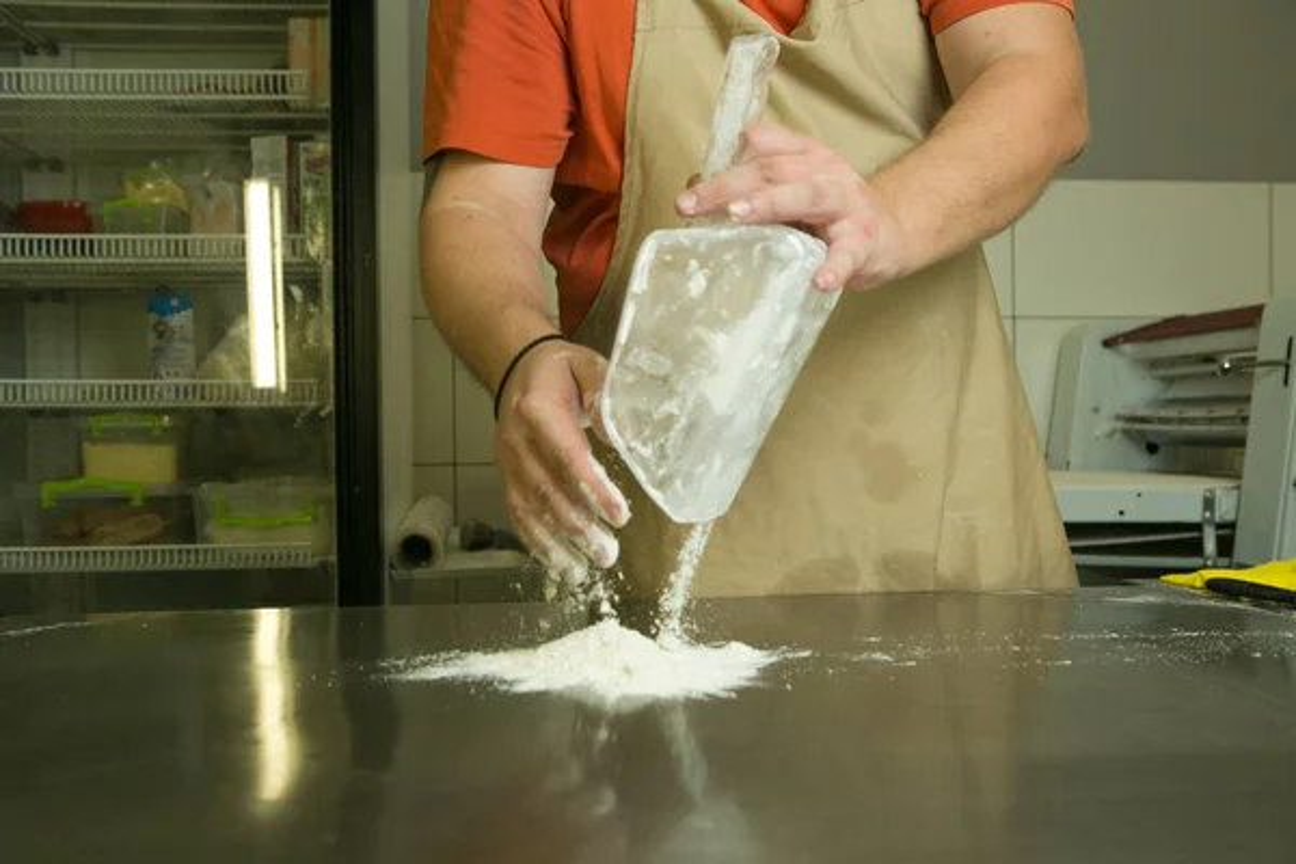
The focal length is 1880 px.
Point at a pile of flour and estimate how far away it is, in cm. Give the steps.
Pixel: (618, 655)
Edges: (402, 677), (787, 655)
Span in pixels = sqrt((787 - 402)**2 + (677 - 655)**2) = 386 px
Real span ~ 23.5 cm
Distance from the camera = focal length * real span / span in pixels = 1880 * 23.5 / 386 = 114.5 cm
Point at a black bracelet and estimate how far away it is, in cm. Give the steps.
Pixel: (519, 359)
Edges: (495, 417), (549, 333)
Span in pixels = sqrt((549 - 495)**2 + (417 - 333)**2) = 100 px
Real span ~ 7.0 cm
Distance from the camera = focal length * real span / span in pixels = 1880 * 7.0 / 100 = 131.6 cm
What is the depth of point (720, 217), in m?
1.151
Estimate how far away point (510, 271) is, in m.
1.430
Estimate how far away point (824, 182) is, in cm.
115.3
